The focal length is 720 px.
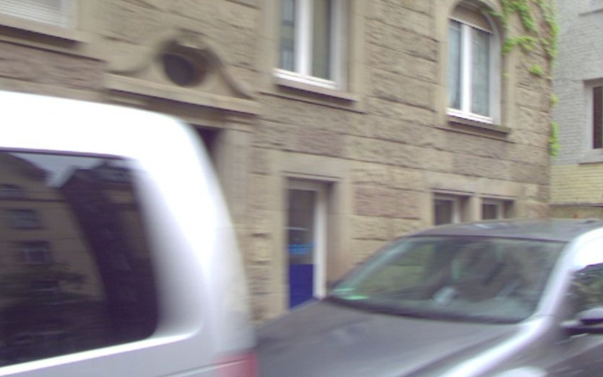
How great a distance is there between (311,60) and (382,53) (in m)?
1.63

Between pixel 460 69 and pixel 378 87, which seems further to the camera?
pixel 460 69

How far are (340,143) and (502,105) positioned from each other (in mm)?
4097

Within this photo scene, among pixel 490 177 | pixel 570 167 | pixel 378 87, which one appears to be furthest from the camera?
pixel 570 167

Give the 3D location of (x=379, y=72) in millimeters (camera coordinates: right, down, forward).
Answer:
(1026, -1481, 9728)

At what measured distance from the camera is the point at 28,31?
6390mm

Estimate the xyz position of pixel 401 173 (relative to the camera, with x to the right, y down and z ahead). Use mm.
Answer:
(1361, -190, 10001)

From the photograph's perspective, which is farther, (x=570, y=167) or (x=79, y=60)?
(x=570, y=167)

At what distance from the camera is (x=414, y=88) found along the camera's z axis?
10.3 meters

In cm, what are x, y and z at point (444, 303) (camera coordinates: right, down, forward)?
(105, 82, 535)

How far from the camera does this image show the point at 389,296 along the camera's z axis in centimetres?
467

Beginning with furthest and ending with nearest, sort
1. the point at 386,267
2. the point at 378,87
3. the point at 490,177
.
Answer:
the point at 490,177, the point at 378,87, the point at 386,267

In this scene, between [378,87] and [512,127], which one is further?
[512,127]

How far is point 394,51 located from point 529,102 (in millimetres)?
3505

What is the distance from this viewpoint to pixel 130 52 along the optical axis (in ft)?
23.4

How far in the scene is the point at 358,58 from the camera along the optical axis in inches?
374

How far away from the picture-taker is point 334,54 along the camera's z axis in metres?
9.43

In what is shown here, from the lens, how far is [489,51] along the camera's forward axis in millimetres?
12164

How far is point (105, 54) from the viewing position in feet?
22.8

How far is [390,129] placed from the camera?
9845 mm

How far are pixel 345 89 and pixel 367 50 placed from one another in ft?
2.55

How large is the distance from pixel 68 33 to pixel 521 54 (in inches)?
320

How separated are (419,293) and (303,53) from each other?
4.63 m
